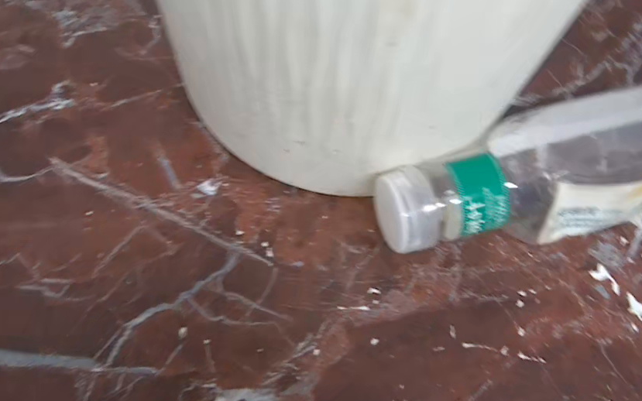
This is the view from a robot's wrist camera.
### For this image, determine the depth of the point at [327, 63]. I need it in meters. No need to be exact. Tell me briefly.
The point at [327, 63] appears at a camera distance of 0.20 meters.

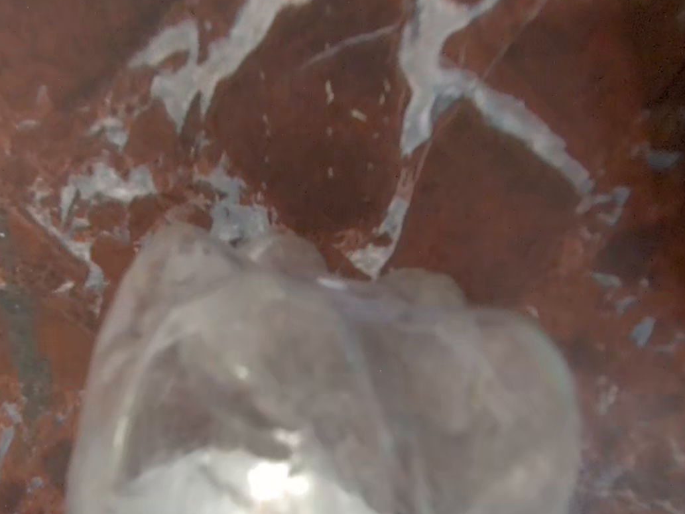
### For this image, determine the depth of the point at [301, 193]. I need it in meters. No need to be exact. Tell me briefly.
The point at [301, 193] appears at a camera distance of 0.09 meters.

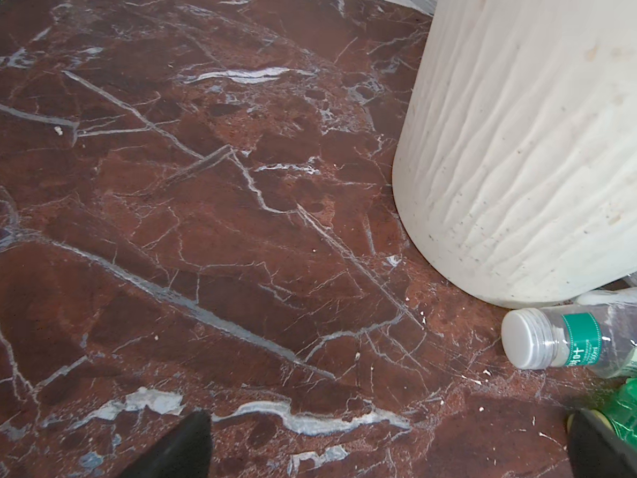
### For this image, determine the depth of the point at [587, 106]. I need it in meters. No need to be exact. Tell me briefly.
The point at [587, 106] appears at a camera distance of 0.13 meters.

